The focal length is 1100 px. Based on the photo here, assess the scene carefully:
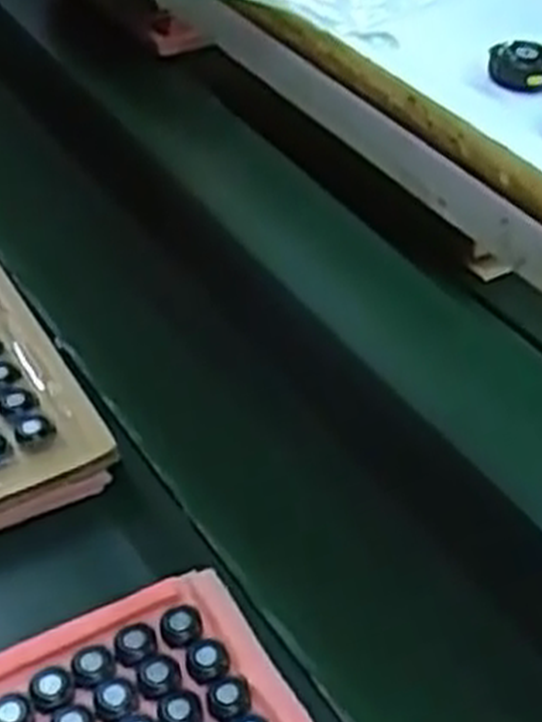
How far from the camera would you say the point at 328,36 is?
507 millimetres

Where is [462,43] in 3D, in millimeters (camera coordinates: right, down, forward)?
(87, -145, 501)

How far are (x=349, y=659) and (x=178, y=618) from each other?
26.5cm

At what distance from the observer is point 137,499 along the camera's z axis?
90.4 cm

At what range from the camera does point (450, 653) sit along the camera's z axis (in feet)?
3.053

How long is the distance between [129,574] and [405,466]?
0.279 m

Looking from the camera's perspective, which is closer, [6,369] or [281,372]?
[6,369]

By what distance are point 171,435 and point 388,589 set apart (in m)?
0.368

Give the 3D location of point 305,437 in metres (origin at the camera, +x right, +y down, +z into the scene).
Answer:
(0.035, 0.076, 1.101)

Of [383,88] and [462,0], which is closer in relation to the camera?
[383,88]

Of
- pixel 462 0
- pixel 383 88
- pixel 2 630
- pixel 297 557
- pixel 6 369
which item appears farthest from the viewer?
pixel 297 557

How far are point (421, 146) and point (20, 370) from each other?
0.539m

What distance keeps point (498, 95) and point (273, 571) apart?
690mm

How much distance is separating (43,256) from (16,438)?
0.621 metres

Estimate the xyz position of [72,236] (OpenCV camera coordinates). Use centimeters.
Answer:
(-25.7, -16.1, 142.9)

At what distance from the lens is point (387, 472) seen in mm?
1018

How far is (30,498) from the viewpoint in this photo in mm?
861

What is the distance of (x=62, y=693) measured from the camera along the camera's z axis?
2.417 feet

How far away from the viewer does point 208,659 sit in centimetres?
75.4

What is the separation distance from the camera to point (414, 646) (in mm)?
951

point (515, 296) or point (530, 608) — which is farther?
point (515, 296)

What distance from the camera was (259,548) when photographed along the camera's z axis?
1.101 metres

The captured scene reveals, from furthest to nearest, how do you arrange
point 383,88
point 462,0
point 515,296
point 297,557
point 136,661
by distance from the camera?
point 515,296
point 297,557
point 136,661
point 462,0
point 383,88
